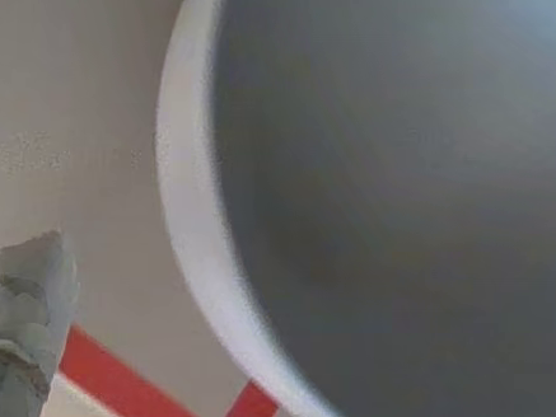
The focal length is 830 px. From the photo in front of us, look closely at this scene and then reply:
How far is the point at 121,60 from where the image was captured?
0.550ft

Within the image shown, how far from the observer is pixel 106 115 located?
0.545 ft

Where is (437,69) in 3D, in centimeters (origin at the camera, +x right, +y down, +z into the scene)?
(3.4, -2.9, 18.0)

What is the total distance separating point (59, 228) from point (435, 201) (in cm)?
7.8

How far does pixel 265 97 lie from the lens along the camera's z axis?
0.168m

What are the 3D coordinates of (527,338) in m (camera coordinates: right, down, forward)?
(0.050, 0.026, 0.163)

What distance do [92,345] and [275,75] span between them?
0.065m

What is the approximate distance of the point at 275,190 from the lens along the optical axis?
0.562 ft

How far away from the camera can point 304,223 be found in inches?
6.81

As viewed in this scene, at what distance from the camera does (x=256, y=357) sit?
4.82 inches

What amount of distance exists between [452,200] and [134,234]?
68 mm

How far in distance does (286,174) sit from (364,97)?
0.077ft

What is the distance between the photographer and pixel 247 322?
0.380ft

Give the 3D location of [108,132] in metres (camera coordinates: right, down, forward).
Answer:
(-0.033, -0.014, 0.166)

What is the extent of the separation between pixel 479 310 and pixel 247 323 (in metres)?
0.070

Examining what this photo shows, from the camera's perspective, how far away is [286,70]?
16.9 centimetres

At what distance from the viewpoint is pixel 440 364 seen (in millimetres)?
157
